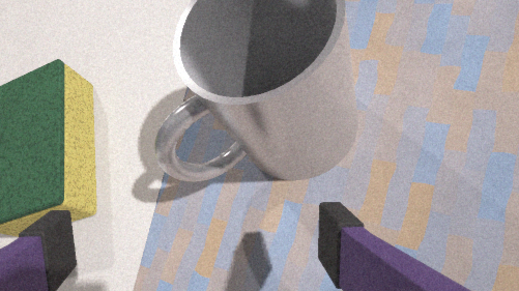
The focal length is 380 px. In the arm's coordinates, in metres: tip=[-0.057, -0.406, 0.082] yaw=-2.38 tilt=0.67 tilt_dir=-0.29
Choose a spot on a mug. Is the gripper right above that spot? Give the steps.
Mug: at (259, 54)
Where the gripper would land if lowered straight down: (252, 256)
Gap right in the image ≈ 0.022 m
Gap up in the image ≈ 0.106 m
Image right, in the arm's axes = (cos(yaw), sin(yaw)) = (cos(-2.38), sin(-2.38)) = (-0.724, -0.690)
Image up, in the arm's axes = (-sin(yaw), cos(yaw)) = (0.690, -0.724)
Move = gap right * image right + gap up * image up = 0.022 * (-0.724, -0.690) + 0.106 * (0.690, -0.724) = (0.057, -0.092) m
Goal = tip + move = (-0.057, -0.406) + (0.057, -0.092) = (0.000, -0.498) m
Distance to move = sqrt(0.057^2 + (-0.092)^2) = 0.108 m
Lined up (within 0.02 m)? 0.108 >= 0.02, so no
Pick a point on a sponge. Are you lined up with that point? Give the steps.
Sponge: at (36, 150)
Where the gripper would land if lowered straight down: (252, 256)
Gap right in the image ≈ -0.135 m
Gap up in the image ≈ 0.076 m
Image right, in the arm's axes = (cos(yaw), sin(yaw)) = (cos(-2.38), sin(-2.38)) = (-0.724, -0.690)
Image up, in the arm's axes = (-sin(yaw), cos(yaw)) = (0.690, -0.724)
Move = gap right * image right + gap up * image up = -0.135 * (-0.724, -0.690) + 0.076 * (0.690, -0.724) = (0.150, 0.038) m
Goal = tip + move = (-0.057, -0.406) + (0.150, 0.038) = (0.093, -0.368) m
Distance to move = sqrt(0.150^2 + 0.038^2) = 0.155 m
Lined up (within 0.02 m)? 0.155 >= 0.02, so no
